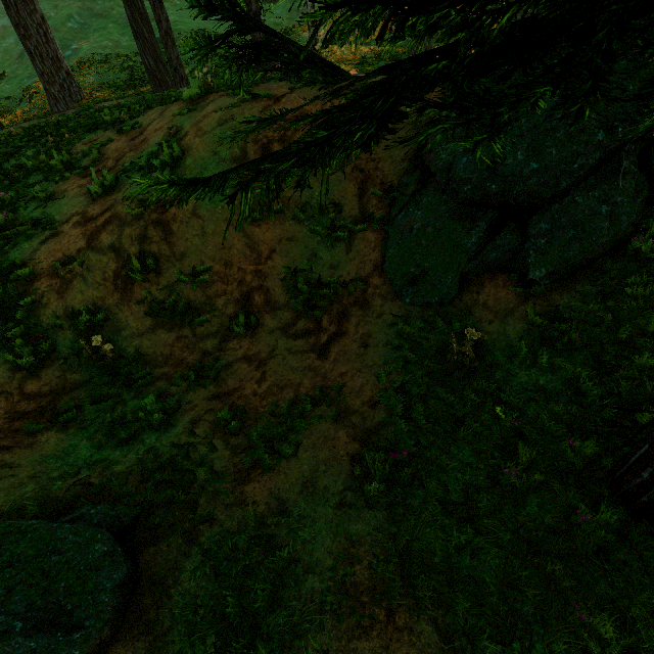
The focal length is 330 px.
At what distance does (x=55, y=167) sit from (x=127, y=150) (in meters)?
2.64

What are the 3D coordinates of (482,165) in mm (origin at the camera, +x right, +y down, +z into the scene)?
(2666, -2771, 5594)

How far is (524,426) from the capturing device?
13.6 ft

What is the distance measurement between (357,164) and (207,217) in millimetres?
3421

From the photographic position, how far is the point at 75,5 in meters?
32.4

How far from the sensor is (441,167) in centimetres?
624

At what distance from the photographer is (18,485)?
4.07m

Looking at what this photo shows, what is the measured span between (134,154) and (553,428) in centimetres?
1048

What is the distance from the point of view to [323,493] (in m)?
3.78

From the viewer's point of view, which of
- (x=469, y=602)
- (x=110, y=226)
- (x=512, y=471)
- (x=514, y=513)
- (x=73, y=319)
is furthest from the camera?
(x=110, y=226)

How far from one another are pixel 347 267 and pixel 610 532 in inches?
213

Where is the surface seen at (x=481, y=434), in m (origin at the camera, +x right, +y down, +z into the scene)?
(1.97, 1.37, 4.15)

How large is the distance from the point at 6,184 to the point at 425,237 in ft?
39.6

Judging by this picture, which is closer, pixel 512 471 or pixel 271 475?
pixel 512 471

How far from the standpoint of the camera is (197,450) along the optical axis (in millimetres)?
4492

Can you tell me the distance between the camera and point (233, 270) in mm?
7090

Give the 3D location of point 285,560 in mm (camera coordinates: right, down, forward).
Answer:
(-403, 2275, 3186)

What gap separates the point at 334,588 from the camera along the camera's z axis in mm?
3000

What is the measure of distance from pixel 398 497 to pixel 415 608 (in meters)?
0.98

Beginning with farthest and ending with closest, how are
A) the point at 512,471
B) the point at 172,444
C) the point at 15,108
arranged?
the point at 15,108
the point at 172,444
the point at 512,471

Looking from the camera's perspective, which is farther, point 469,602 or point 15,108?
point 15,108

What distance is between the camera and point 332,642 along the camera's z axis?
106 inches

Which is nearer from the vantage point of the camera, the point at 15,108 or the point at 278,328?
the point at 278,328
